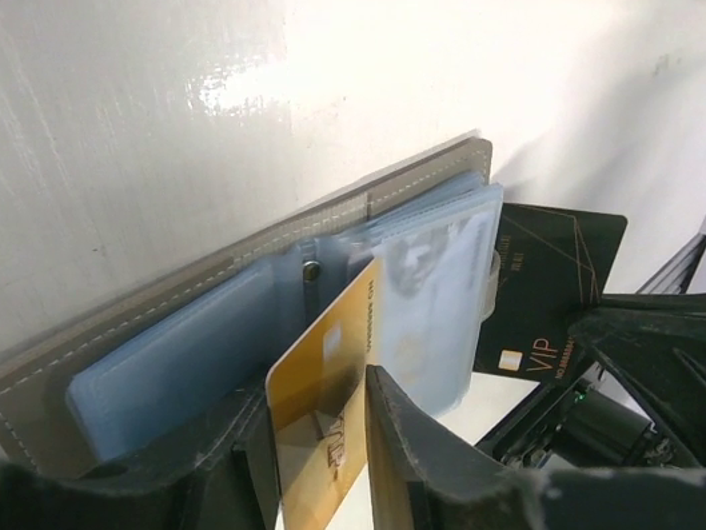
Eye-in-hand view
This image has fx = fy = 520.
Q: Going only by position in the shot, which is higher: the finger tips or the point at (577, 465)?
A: The finger tips
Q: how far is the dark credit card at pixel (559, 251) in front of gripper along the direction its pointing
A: 2.2 inches
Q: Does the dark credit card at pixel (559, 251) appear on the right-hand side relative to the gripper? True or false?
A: True
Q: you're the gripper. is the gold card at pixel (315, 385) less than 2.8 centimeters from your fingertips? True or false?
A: True
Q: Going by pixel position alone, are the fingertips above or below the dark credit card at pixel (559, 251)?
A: Below
